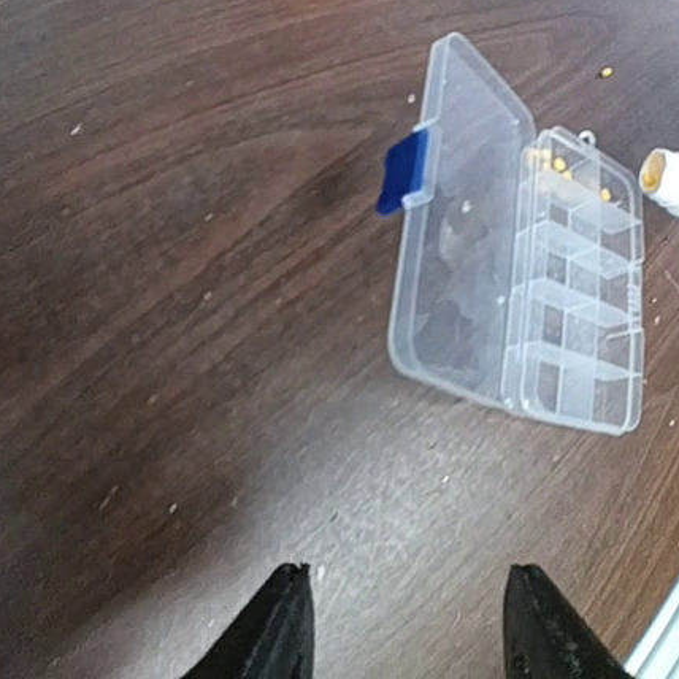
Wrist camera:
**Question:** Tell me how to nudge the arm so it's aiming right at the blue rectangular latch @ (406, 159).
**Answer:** Left: 0.1 cm, up: 6.4 cm.

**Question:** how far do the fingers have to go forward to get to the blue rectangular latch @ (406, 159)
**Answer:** 10.4 cm.

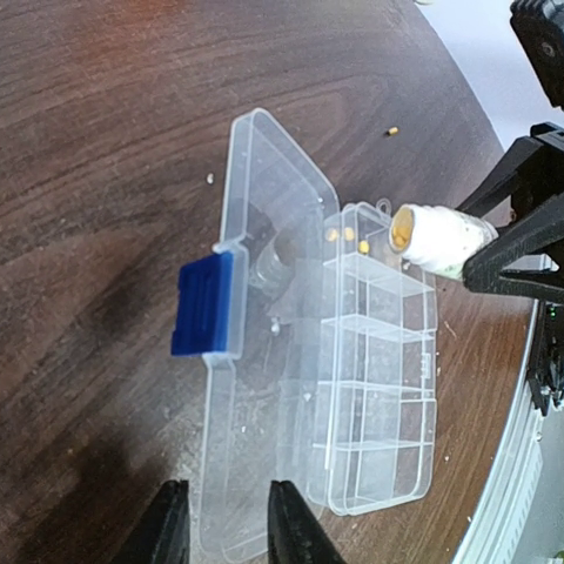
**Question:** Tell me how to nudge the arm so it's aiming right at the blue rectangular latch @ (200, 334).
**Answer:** Left: 0.7 cm, up: 4.0 cm.

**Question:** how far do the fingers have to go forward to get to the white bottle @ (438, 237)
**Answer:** 7.9 cm.

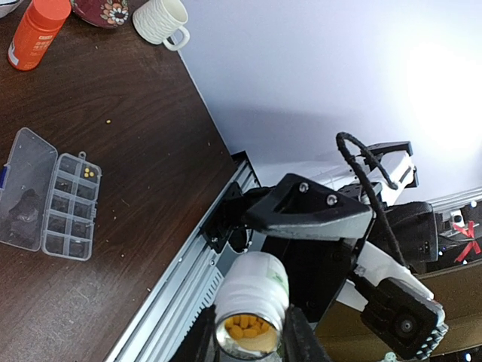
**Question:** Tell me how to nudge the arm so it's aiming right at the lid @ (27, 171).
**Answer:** Left: 25.4 cm, up: 1.6 cm.

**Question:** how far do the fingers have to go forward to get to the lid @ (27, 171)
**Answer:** 13.7 cm.

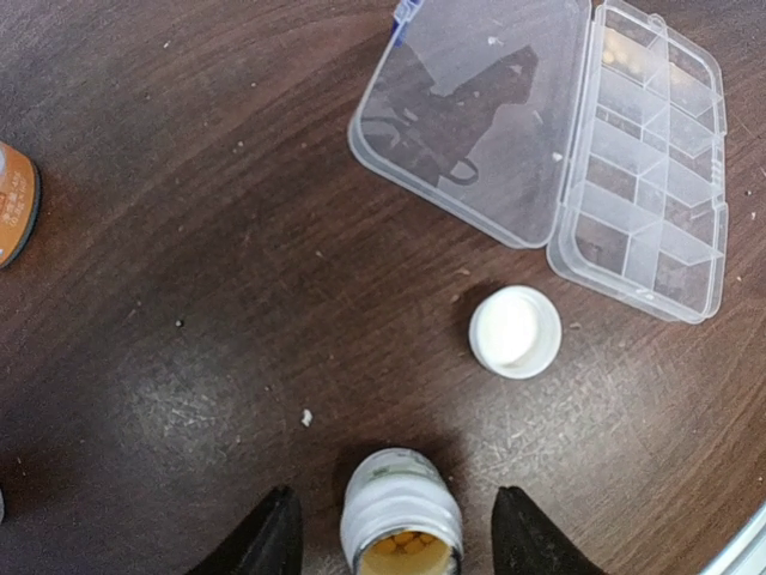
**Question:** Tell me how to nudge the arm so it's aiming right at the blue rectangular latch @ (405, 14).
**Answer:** Right: 0.1 cm, up: 12.1 cm.

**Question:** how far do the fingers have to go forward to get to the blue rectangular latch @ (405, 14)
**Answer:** 5.6 cm.

